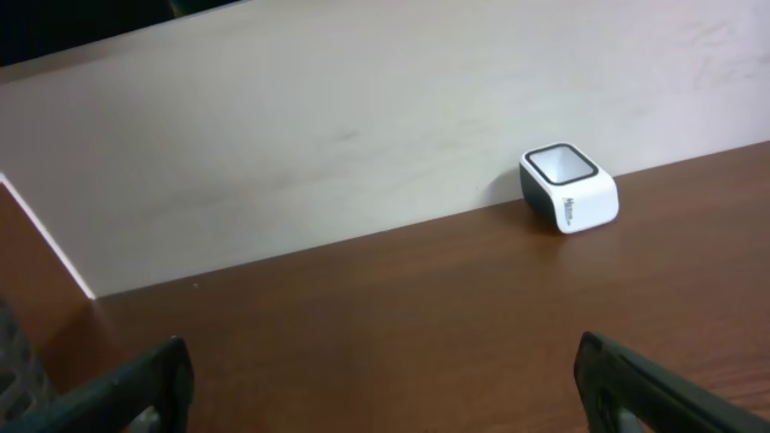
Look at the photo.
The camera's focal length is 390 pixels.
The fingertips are 22.5 centimeters off the table.
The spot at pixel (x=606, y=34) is 22.5 centimeters above the table.
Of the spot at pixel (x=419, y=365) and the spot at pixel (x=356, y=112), the spot at pixel (x=419, y=365) is lower.
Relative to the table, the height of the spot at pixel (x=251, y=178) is 14.2 centimeters.
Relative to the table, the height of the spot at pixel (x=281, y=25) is 34.4 centimeters.
